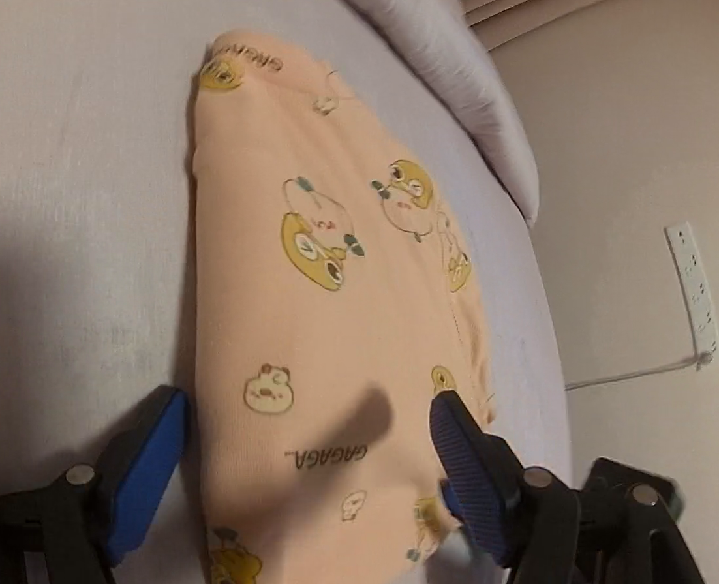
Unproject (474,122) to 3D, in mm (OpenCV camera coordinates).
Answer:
(172, -246, 541)

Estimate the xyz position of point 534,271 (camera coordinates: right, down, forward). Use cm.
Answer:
(32.5, -3.9, 70.4)

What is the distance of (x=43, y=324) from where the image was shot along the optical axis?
0.073 metres

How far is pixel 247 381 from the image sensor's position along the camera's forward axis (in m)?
0.101

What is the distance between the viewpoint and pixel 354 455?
0.122m

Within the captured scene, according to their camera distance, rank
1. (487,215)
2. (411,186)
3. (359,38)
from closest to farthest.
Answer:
(411,186) < (359,38) < (487,215)

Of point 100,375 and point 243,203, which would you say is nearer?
point 100,375

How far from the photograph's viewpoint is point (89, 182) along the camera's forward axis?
3.62 inches

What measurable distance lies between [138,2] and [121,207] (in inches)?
4.11

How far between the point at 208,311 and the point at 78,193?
1.98 inches

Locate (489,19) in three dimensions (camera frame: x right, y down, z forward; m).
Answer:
(0.491, -0.964, 1.160)

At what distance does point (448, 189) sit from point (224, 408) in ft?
1.122

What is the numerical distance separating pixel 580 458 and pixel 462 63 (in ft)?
4.023

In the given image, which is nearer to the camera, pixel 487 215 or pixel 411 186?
pixel 411 186

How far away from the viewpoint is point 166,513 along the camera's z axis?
0.279 ft

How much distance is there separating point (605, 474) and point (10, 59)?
383mm

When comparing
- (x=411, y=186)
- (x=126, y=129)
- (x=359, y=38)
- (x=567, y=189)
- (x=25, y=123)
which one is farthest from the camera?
(x=567, y=189)

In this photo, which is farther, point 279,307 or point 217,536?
point 279,307

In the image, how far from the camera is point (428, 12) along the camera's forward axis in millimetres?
364

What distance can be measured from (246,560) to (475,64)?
54.9cm

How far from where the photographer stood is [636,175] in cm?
109.0

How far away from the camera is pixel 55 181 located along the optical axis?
0.083 meters

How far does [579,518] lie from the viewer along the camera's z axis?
6.1cm
